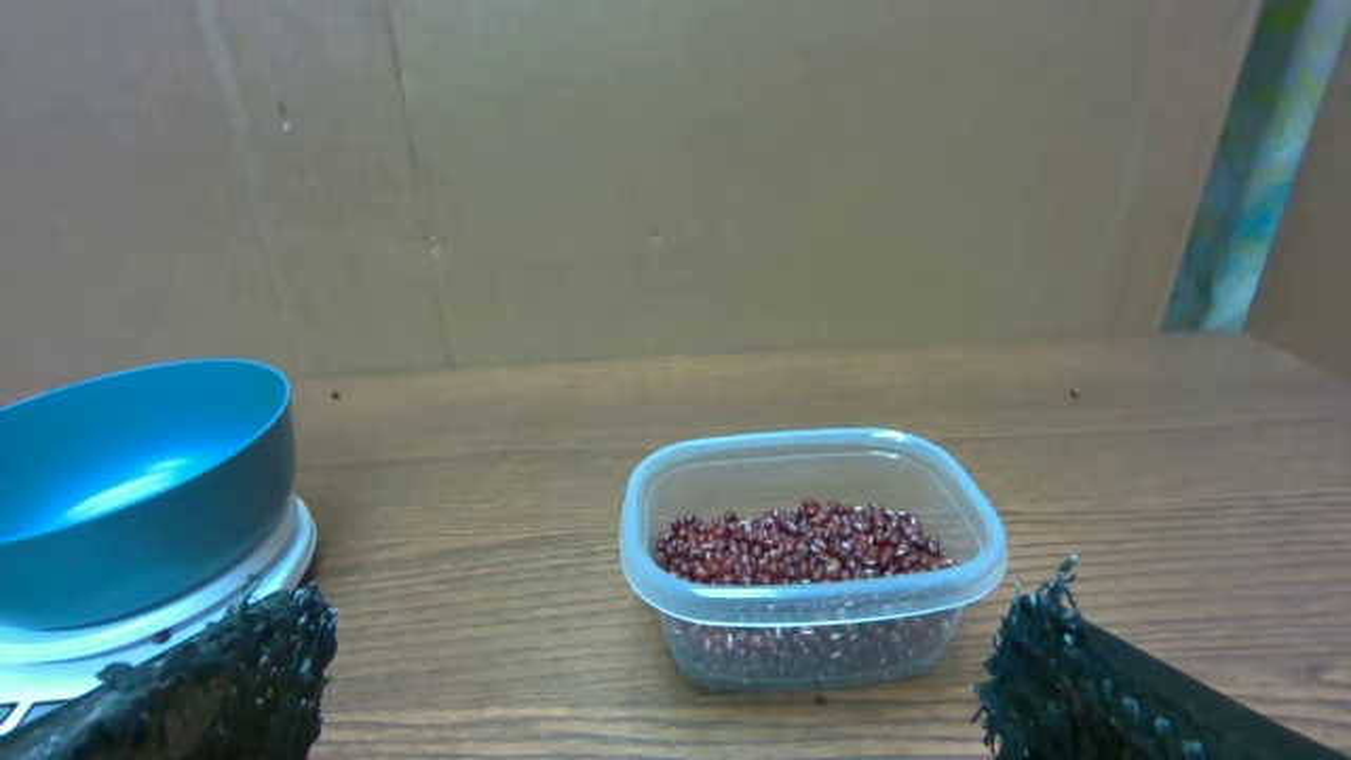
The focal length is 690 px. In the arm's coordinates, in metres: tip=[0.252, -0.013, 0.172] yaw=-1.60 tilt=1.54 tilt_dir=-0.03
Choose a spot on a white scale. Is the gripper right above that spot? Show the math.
White scale: pixel (53, 661)
Spot straight below the gripper: below the image
Gap right in the image ≈ -0.278 m
Gap up in the image ≈ 0.143 m
Image right, in the arm's axes = (cos(yaw), sin(yaw)) = (cos(-1.60), sin(-1.60)) = (-0.029, -1.000)
Image up, in the arm's axes = (-sin(yaw), cos(yaw)) = (1.000, -0.029)
Move = gap right · image right + gap up · image up = -0.278 · (-0.029, -1.000) + 0.143 · (1.000, -0.029) = (0.151, 0.274) m
Goal = tip + move = (0.252, -0.013) + (0.151, 0.274) = (0.403, 0.261) m
Distance to move = √(0.151² + 0.274²) = 0.313 m
Lined up (within 0.02 m)? 0.313 ≥ 0.02, so no
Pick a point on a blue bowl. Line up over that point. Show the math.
Blue bowl: pixel (148, 452)
Spot straight below the gripper: below the image
Gap right in the image ≈ -0.314 m
Gap up in the image ≈ 0.269 m
Image right, in the arm's axes = (cos(yaw), sin(yaw)) = (cos(-1.60), sin(-1.60)) = (-0.029, -1.000)
Image up, in the arm's axes = (-sin(yaw), cos(yaw)) = (1.000, -0.029)
Move = gap right · image right + gap up · image up = -0.314 · (-0.029, -1.000) + 0.269 · (1.000, -0.029) = (0.278, 0.306) m
Goal = tip + move = (0.252, -0.013) + (0.278, 0.306) = (0.530, 0.293) m
Distance to move = √(0.278² + 0.306²) = 0.413 m
Lined up already (within 0.02 m)? 0.413 ≥ 0.02, so no
